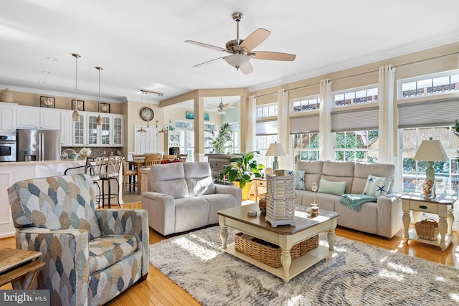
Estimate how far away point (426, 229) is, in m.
3.143
